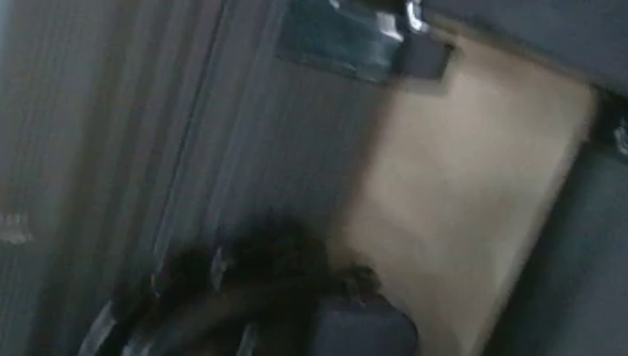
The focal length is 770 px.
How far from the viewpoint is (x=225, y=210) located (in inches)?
3.95

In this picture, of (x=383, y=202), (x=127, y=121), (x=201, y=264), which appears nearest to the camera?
(x=127, y=121)

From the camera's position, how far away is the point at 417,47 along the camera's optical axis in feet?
0.301

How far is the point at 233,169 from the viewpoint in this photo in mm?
98

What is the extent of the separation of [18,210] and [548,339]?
0.249 ft

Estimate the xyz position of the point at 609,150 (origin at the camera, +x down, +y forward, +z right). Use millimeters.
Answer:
(-4, 104, 40)

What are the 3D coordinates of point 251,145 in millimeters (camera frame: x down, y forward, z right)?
(-4, 99, -8)

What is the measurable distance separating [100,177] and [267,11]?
28mm

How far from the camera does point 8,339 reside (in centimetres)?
7.4

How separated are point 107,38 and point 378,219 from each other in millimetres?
83

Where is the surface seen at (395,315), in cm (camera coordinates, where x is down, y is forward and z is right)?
(2.2, 12.0, 1.3)

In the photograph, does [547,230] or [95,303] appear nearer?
[95,303]

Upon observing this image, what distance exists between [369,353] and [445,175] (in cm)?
3.7

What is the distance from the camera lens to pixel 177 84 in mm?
81

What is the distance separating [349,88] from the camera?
0.116 metres

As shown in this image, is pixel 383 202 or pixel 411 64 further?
pixel 383 202

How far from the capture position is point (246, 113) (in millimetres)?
94

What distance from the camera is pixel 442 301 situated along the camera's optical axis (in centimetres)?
13.9

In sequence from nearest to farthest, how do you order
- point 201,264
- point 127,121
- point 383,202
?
point 127,121 < point 201,264 < point 383,202

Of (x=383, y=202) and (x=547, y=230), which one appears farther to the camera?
(x=383, y=202)

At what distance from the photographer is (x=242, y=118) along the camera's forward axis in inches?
3.72

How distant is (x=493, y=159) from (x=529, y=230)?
0.54 inches

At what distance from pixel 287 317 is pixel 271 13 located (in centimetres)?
4.1
